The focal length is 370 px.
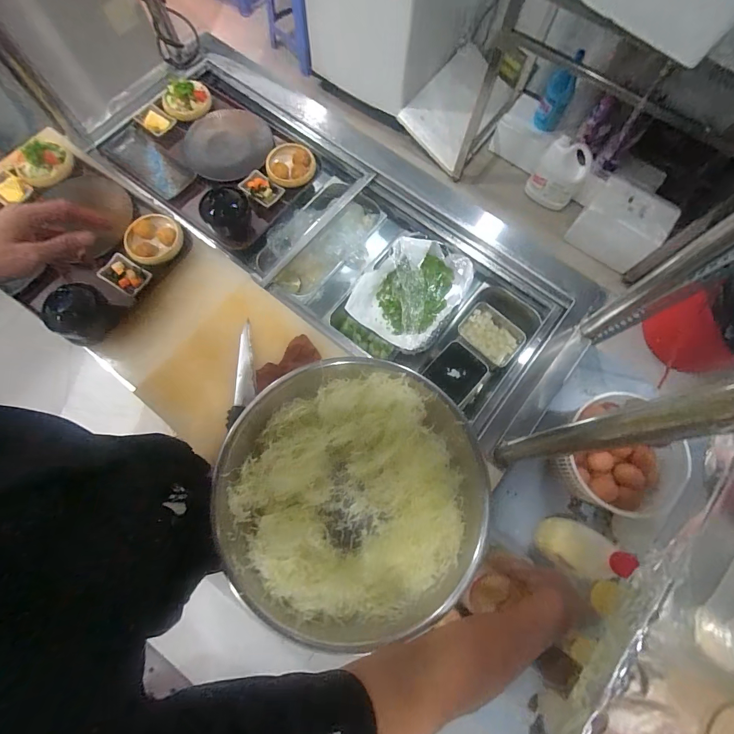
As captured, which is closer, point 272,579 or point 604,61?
point 272,579

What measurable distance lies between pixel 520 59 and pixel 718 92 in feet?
2.953

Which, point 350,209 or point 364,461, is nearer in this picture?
point 364,461

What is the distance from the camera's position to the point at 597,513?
31.59 inches

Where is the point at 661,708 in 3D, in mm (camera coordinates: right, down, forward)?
(204, 237, 259)

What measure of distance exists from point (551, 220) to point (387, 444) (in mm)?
1605

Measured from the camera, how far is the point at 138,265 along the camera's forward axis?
717 mm

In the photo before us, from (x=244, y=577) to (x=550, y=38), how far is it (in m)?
1.716

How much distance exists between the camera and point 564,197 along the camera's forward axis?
1639 mm

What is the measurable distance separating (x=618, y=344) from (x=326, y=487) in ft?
2.398

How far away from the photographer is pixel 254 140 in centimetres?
83.5

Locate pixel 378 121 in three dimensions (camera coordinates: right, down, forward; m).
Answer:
(0.052, -1.147, 1.742)

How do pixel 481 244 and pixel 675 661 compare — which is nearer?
pixel 675 661

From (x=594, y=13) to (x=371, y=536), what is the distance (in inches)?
60.04

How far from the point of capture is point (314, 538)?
0.520 metres

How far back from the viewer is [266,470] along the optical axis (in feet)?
1.765

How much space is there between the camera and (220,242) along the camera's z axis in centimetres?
78.0

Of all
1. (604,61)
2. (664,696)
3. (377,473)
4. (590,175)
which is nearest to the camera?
(664,696)

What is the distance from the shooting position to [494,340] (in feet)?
2.786

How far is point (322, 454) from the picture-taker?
0.566 metres

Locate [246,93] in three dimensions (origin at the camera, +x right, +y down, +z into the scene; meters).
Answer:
(-0.295, -0.672, 0.917)

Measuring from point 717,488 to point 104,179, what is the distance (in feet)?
3.577

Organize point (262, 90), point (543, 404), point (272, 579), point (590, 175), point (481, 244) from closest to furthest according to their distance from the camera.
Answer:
point (272, 579), point (543, 404), point (481, 244), point (262, 90), point (590, 175)
